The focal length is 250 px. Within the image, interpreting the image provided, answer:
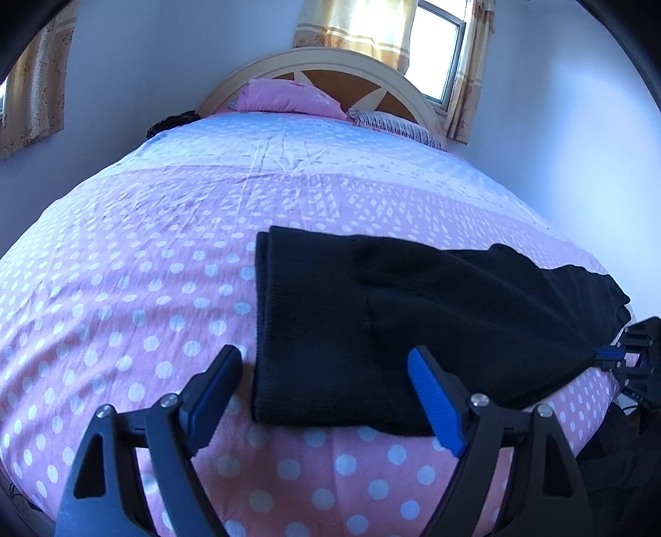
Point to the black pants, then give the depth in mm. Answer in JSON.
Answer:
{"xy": [372, 322], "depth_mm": 130}

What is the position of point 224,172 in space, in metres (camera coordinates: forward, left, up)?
(0.301, 0.133, 0.148)

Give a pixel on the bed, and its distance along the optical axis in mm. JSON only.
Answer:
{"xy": [124, 289], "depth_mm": 124}

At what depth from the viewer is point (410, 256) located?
165mm

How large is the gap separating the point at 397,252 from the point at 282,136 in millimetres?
555

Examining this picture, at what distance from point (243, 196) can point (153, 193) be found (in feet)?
0.363

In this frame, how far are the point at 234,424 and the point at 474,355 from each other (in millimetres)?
131

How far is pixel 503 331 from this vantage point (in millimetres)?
136

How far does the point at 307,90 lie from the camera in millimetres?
1082

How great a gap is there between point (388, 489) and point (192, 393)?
0.291 ft

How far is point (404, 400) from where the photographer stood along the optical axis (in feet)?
0.340

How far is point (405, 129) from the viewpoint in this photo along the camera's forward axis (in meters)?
1.325

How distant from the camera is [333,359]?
0.363 ft

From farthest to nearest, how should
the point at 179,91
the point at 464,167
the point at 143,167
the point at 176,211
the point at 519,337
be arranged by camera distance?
the point at 179,91 → the point at 464,167 → the point at 143,167 → the point at 176,211 → the point at 519,337

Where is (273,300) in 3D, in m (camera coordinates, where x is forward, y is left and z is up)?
(0.125, 0.025, -0.009)

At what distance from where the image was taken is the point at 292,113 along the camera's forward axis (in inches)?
43.21

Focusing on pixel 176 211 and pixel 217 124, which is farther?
pixel 217 124

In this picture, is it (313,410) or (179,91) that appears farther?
(179,91)

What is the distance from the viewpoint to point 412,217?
0.961 ft
